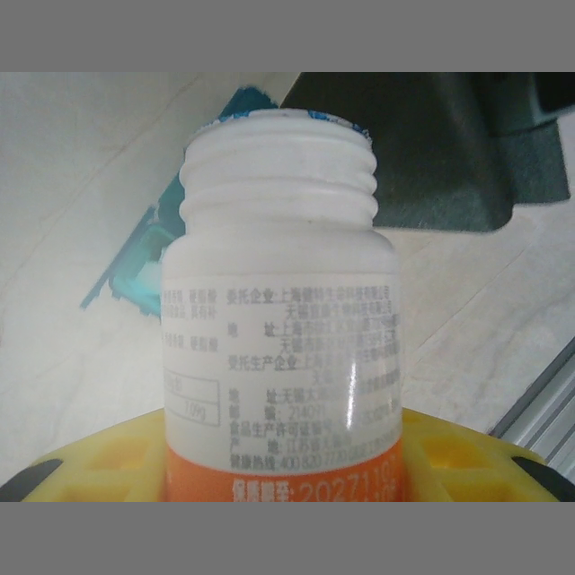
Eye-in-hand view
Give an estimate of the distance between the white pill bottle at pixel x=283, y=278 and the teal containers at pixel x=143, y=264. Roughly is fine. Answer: 78 mm
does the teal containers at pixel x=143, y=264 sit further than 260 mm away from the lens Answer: no
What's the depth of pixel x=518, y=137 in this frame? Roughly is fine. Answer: 68 mm
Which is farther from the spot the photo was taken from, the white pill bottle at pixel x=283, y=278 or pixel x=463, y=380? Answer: pixel x=463, y=380
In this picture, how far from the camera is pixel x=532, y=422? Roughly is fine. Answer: 254 mm
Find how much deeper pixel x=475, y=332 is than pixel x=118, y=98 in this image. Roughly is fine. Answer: 91 mm
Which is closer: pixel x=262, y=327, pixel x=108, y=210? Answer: pixel x=262, y=327
